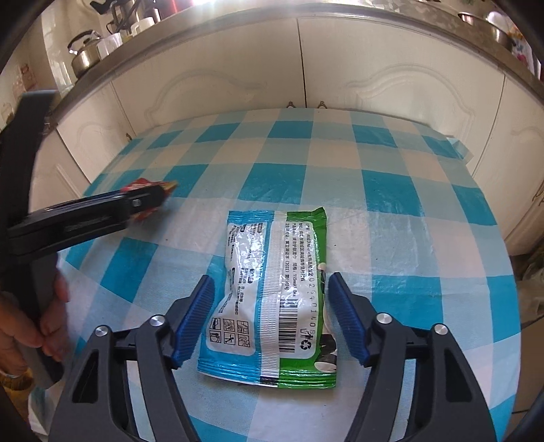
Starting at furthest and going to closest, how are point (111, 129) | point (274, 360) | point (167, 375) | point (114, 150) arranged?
1. point (114, 150)
2. point (111, 129)
3. point (274, 360)
4. point (167, 375)

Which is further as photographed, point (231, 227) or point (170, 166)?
point (170, 166)

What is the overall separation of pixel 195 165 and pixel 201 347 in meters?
0.203

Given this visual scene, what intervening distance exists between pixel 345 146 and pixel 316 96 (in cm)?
14.1

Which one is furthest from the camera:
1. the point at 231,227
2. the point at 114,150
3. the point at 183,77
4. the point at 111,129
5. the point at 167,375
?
the point at 114,150

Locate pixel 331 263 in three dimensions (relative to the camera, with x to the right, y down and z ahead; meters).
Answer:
(0.038, 0.025, 0.135)

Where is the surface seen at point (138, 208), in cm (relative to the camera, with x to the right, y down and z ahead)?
(-10.5, -1.3, 13.8)

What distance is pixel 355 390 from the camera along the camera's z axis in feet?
0.269

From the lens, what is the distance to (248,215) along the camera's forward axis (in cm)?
16.1

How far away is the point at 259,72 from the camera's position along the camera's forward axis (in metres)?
0.273

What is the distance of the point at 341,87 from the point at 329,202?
234 mm

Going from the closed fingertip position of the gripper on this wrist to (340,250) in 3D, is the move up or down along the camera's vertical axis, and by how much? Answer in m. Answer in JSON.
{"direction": "up", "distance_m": 0.019}

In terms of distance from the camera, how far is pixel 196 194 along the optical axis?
0.198m

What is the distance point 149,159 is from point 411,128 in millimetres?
411

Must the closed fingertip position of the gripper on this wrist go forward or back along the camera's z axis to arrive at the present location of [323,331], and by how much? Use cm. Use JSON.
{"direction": "back", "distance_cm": 3.0}

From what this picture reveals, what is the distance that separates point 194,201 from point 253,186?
59mm

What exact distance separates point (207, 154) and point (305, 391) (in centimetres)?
26.1

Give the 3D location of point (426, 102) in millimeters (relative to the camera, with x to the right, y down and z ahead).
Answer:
(261, -210, 240)

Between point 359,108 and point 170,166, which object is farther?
point 359,108

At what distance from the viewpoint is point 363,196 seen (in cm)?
17.0

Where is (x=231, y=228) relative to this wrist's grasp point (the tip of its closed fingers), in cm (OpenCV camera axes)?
(-3.2, -3.4, 2.3)

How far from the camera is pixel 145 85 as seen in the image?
11.52 inches

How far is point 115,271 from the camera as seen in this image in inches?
5.91

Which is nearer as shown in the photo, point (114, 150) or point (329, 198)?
point (329, 198)

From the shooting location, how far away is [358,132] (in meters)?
0.242

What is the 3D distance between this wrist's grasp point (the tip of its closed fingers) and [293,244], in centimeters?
2.7

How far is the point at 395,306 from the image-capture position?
0.109 metres
